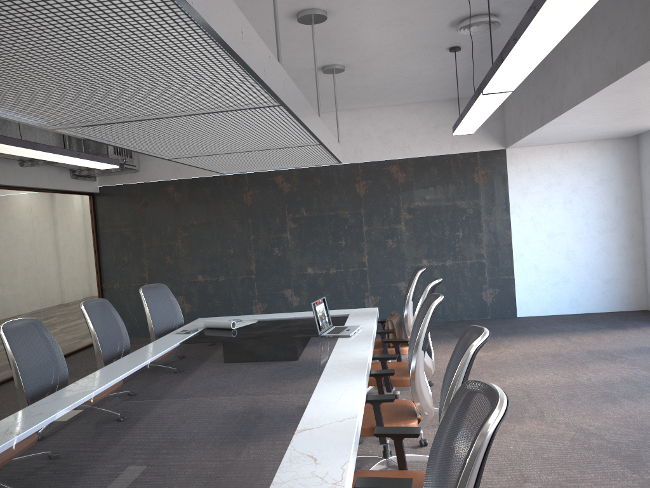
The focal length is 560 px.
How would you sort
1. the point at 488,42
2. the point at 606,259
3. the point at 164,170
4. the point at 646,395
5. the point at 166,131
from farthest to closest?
the point at 164,170 > the point at 606,259 > the point at 488,42 > the point at 646,395 > the point at 166,131

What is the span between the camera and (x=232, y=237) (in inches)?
355

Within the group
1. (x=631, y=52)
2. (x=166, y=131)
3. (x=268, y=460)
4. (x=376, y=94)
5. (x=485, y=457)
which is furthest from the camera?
(x=376, y=94)

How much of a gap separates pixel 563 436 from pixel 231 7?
3.61 metres

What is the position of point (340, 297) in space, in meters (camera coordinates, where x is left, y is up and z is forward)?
(-0.24, -0.84, 8.85)

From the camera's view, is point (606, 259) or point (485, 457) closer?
point (485, 457)

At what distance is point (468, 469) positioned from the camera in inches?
51.9

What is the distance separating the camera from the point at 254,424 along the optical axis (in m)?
2.61

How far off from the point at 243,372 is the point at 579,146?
676 cm

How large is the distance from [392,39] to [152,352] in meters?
3.58

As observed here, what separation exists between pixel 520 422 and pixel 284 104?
9.98 ft

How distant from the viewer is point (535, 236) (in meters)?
8.44

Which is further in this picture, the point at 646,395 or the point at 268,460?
the point at 646,395

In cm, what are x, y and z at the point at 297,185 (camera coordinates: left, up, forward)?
(43, 92, 885)

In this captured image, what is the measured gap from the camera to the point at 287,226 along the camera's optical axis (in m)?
8.90

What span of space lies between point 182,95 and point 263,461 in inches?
67.1

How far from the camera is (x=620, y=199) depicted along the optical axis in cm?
827

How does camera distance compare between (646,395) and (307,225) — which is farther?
(307,225)

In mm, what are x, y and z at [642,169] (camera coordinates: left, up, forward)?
(-4578, 1066, 8112)

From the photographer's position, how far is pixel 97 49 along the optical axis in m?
1.96

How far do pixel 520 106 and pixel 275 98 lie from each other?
541cm

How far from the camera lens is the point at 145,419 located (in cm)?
281

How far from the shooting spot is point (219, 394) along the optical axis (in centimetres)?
312
